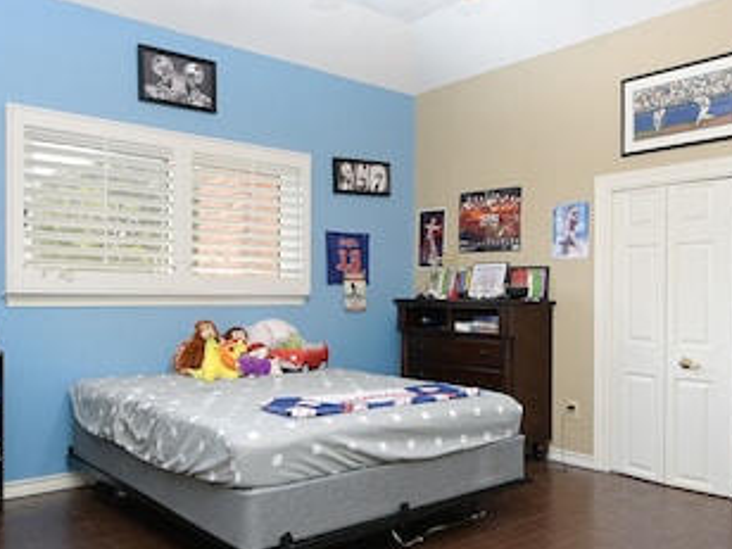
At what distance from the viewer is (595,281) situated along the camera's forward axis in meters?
4.62

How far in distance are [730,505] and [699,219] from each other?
174 centimetres

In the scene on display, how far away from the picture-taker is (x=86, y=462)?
4.13 metres

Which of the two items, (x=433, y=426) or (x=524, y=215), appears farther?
(x=524, y=215)

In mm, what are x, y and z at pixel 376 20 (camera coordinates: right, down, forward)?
(110, -2014, 5390)

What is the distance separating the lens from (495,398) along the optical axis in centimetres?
369

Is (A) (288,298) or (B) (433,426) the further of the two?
(A) (288,298)

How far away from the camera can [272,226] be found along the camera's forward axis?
17.2 ft

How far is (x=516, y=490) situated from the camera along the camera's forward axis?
4.15 m

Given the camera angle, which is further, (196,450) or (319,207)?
(319,207)

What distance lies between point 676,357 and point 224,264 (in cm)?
322

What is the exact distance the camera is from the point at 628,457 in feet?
14.5

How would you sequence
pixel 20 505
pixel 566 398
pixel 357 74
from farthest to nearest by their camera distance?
pixel 357 74, pixel 566 398, pixel 20 505

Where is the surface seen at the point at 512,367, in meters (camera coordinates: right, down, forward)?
(1.05, 0.66, 4.64)

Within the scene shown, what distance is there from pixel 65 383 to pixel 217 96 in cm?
223

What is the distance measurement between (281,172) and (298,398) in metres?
2.28

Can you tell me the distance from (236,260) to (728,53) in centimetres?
358

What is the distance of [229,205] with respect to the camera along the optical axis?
504cm

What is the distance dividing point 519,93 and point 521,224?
1027 millimetres

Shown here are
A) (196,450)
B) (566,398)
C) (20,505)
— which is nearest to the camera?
(196,450)

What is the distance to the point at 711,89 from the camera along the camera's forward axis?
3995 mm

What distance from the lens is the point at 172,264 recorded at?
15.7 feet

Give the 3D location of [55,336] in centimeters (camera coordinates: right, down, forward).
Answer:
(-191, 39, 434)
